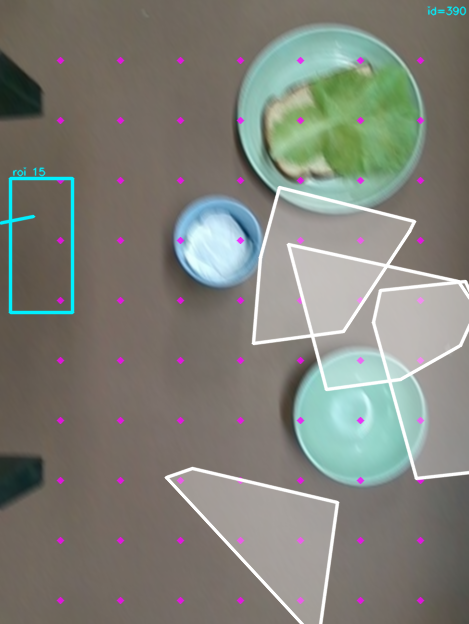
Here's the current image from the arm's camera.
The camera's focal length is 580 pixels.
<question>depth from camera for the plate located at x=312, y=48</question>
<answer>It's 0.619 metres away.</answer>
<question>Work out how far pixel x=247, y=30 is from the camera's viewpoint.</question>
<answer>I'd estimate 0.634 metres.</answer>
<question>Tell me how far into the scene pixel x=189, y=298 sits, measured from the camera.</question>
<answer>0.622 metres from the camera.</answer>
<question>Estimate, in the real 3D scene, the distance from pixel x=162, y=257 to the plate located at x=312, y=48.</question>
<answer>I get 0.276 metres.</answer>
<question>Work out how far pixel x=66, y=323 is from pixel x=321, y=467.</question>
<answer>roughly 0.305 metres</answer>
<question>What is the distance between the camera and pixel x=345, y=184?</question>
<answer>0.623 metres from the camera.</answer>
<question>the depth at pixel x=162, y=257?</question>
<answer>About 0.622 metres from the camera.</answer>
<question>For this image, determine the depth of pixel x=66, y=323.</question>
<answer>Pixel x=66, y=323 sits about 0.615 metres away.</answer>
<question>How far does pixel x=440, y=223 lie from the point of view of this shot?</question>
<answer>I'd say 0.637 metres.</answer>
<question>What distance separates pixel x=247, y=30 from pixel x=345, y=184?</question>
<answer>Around 0.201 metres.</answer>
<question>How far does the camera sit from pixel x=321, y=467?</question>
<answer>Roughly 0.567 metres.</answer>
